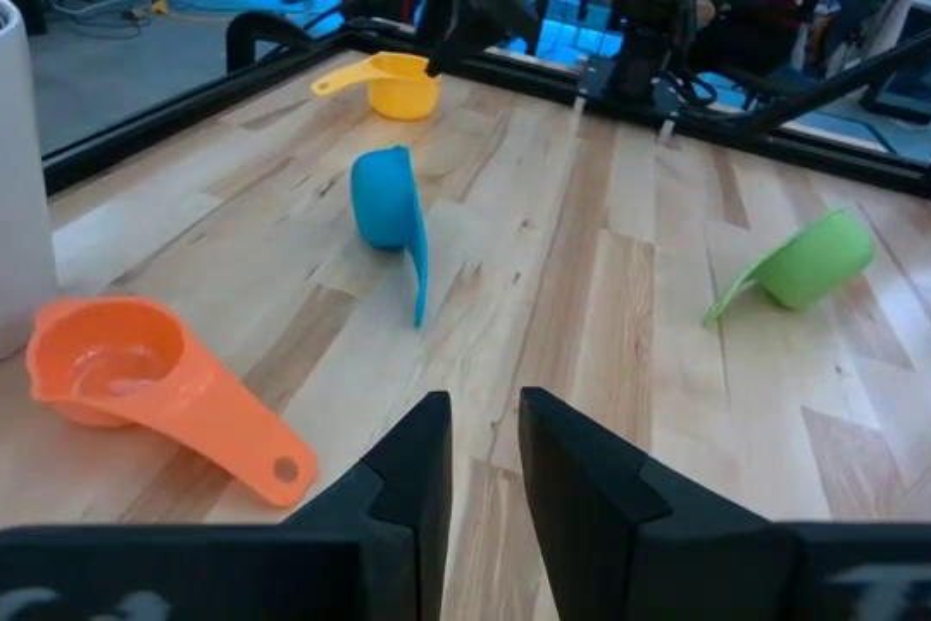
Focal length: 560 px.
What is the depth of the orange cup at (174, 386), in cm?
23.8
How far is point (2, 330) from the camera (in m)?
0.257
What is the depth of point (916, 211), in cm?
61.2
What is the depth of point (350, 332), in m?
0.316
